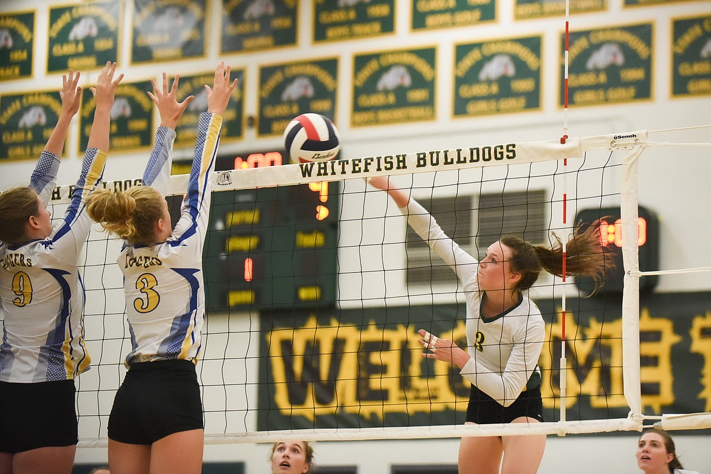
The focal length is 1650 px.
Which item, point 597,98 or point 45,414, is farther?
point 597,98

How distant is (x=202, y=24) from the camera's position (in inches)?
686

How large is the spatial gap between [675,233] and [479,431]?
5.56 m

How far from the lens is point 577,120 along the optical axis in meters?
14.2

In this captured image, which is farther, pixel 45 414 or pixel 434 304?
pixel 434 304

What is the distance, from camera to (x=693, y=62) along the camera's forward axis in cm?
1374

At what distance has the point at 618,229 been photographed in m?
12.7

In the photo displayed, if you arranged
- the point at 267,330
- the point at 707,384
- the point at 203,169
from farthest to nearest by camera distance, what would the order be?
the point at 267,330 → the point at 707,384 → the point at 203,169

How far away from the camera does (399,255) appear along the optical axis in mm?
14922

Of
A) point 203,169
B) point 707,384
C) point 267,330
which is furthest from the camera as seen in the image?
point 267,330

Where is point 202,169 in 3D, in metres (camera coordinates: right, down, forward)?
(-0.69, -0.30, 7.36)

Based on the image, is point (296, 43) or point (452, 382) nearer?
point (452, 382)

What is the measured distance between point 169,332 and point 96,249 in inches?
393

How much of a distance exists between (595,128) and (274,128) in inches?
139

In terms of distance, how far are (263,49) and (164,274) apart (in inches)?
398

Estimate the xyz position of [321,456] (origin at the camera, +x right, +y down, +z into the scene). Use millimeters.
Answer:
(-307, 1995, 15008)

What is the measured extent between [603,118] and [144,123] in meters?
5.40

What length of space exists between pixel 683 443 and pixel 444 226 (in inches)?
111

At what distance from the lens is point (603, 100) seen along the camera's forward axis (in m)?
14.2

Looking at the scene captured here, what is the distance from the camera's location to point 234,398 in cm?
1563

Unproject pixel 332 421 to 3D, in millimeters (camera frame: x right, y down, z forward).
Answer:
(-206, 1624, 14516)

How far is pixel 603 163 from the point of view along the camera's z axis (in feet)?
45.7

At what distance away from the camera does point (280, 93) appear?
16359mm
